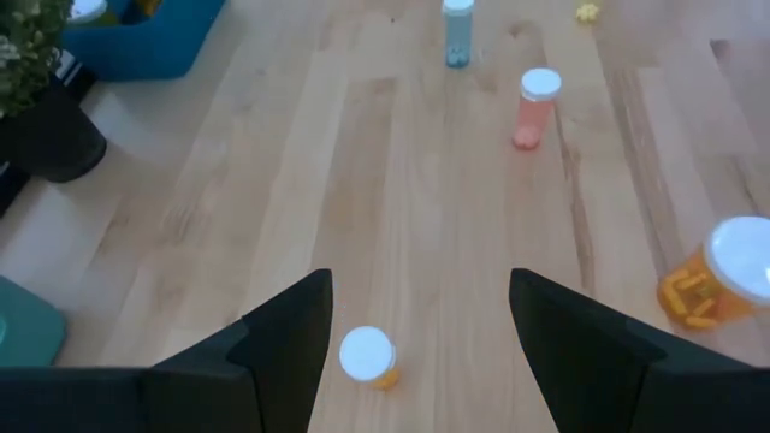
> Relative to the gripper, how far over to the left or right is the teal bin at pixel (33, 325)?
left by 9.6 inches
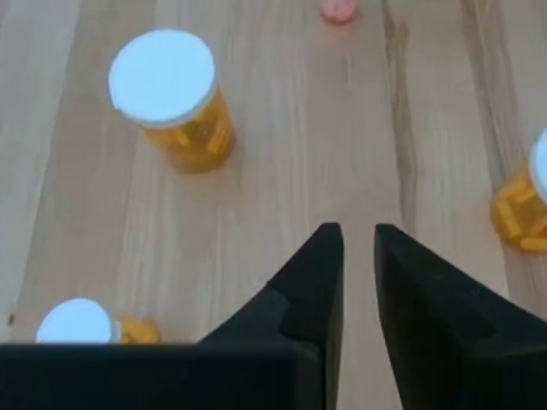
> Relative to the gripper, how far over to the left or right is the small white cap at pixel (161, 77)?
left by 2.9 inches
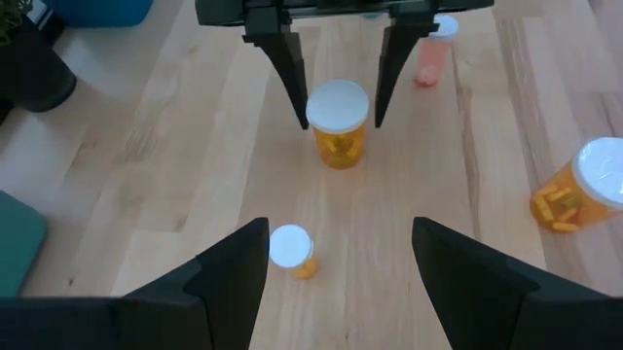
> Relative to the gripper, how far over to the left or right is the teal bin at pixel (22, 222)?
left by 9.8 inches
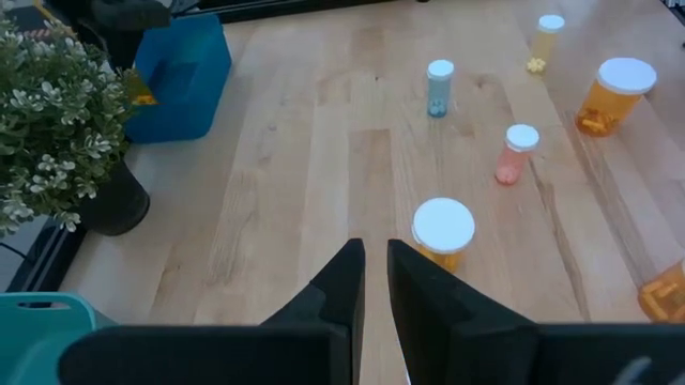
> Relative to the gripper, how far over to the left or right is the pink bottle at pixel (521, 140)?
right by 5.5 inches
